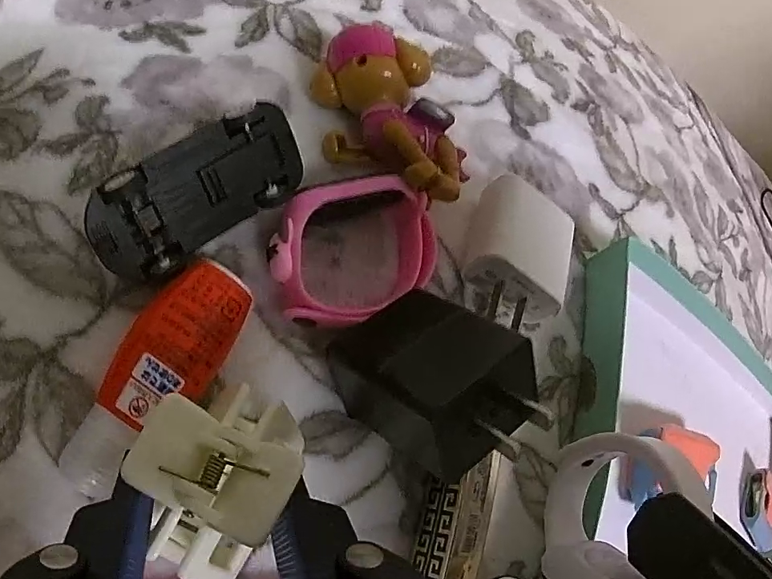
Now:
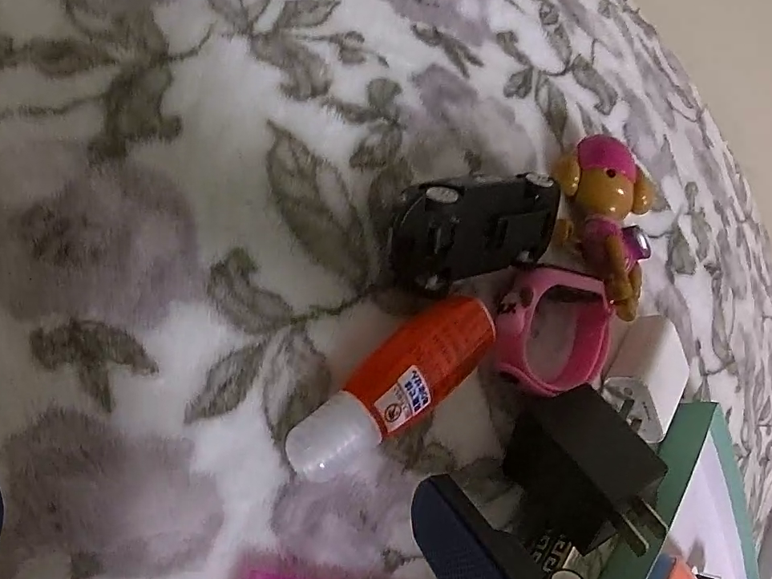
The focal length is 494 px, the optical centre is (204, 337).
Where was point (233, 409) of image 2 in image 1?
[14, 451]
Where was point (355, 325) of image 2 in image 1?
[105, 337]
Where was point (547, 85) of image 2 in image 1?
[287, 14]
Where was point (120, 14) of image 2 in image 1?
out of view
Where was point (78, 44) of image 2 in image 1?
out of view
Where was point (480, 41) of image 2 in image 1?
[201, 10]
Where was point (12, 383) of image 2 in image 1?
out of view
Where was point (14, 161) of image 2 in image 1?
out of view
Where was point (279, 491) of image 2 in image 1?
hidden
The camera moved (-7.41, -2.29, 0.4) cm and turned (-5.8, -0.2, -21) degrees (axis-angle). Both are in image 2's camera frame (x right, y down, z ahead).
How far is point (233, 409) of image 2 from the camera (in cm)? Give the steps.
In image 1: (14, 451)
Lens distortion: too large to triangulate
Depth ≈ 14.3 cm
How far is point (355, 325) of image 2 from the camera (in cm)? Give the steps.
In image 1: (105, 337)
Lens distortion: small
Without the rotation = (105, 337) rotated by (5.8, 0.2, 21) degrees = (122, 252)
Shift in x = 122 − 355 = -233 px
Pixels from centre = 122 − 204 = -82 px
Depth = (focal length × move right − pixels from centre × move ahead) ÷ shift = (494 × (-7.41) − (-82) × 0.4) ÷ (-233) = (-3660.54 − (-32.8)) ÷ (-233) = -3627.74 ÷ (-233) = 15.6 cm
